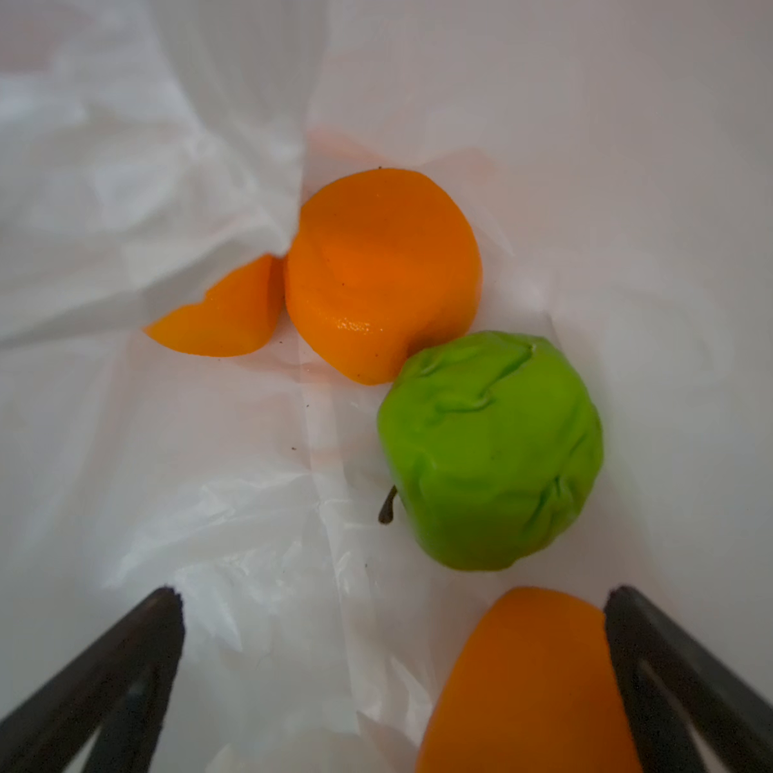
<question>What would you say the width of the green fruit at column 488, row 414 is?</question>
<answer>~6.0 centimeters.</answer>
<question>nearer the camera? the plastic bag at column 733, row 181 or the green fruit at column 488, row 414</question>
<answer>The green fruit.</answer>
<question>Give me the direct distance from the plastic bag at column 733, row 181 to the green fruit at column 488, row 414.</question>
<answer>~17.1 centimeters.</answer>
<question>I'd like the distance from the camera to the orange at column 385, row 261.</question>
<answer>~14.9 centimeters.</answer>
